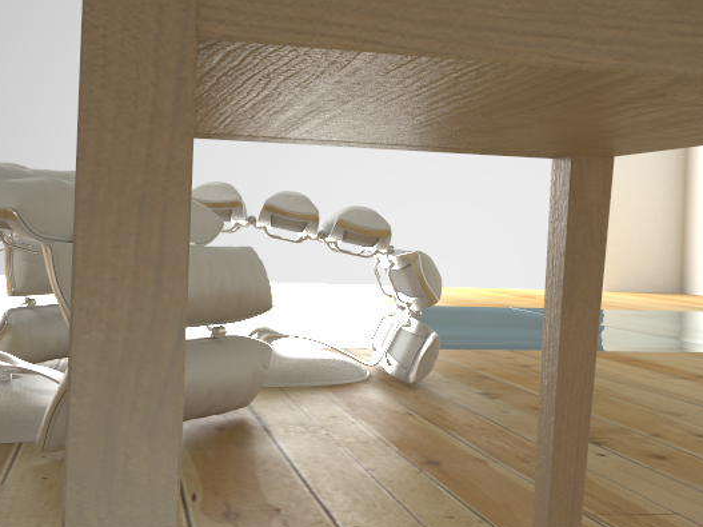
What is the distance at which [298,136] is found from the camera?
820 millimetres

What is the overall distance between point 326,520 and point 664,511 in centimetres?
42

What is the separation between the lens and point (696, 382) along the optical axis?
113 inches

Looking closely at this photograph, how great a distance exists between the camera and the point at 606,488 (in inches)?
61.4

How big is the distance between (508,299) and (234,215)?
4689 millimetres

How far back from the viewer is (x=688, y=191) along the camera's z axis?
905 cm

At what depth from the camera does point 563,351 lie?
897mm

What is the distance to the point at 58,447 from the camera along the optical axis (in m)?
1.67

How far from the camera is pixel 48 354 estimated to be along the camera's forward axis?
107 inches

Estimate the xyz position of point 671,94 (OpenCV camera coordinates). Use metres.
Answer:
(0.14, -0.08, 0.52)

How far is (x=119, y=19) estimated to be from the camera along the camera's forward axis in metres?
0.42

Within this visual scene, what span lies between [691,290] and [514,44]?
890cm

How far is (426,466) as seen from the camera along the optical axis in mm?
1692

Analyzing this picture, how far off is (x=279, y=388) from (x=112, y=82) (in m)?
2.13

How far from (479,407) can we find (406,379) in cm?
29

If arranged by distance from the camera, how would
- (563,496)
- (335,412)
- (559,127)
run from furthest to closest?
(335,412)
(563,496)
(559,127)

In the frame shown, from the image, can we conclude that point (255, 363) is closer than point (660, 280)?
Yes

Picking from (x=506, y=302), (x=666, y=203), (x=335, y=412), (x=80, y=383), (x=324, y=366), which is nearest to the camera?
(x=80, y=383)

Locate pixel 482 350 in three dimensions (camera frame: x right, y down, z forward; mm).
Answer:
(398, 263, 3583)

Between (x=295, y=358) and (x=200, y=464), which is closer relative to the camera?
(x=200, y=464)

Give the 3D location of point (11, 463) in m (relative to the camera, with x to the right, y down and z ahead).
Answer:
(-0.46, 0.27, 1.65)

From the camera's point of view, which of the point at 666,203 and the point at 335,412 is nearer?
the point at 335,412

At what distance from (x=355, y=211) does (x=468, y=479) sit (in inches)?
41.9
